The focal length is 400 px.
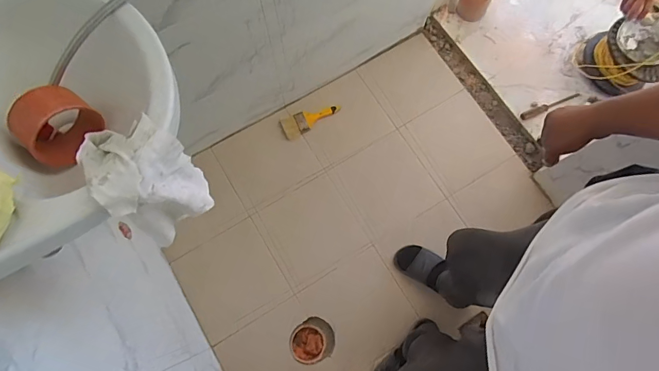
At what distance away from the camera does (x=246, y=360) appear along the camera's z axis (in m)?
1.166

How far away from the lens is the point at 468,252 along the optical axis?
0.773 meters

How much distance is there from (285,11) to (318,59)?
28.2 centimetres

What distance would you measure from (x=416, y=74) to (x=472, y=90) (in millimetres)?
207

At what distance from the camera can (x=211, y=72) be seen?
1.037 metres

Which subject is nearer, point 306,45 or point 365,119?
point 306,45

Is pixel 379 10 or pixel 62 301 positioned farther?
pixel 379 10

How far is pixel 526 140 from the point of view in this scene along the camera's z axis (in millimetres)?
1359

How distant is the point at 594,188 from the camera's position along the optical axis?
0.483m

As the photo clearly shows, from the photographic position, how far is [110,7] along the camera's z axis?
1.815 ft

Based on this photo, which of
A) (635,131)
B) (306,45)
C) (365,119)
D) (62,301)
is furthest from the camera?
(365,119)

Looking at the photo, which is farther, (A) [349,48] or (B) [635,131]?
(A) [349,48]

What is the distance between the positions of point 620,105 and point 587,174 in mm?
727

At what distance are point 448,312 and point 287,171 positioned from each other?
679 millimetres

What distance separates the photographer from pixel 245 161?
4.287 ft

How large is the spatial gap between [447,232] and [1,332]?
1.120 metres

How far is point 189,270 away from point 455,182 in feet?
2.995

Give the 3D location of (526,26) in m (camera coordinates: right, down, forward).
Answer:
(0.712, -0.576, 1.432)

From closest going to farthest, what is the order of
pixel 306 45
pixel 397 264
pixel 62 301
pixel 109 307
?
pixel 62 301 < pixel 109 307 < pixel 306 45 < pixel 397 264

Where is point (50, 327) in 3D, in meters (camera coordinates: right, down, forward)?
(-0.417, 0.213, 0.594)

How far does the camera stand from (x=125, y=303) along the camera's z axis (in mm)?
864

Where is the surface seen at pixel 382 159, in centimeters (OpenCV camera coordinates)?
(18.3, -9.0, 137.1)

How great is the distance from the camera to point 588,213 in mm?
452
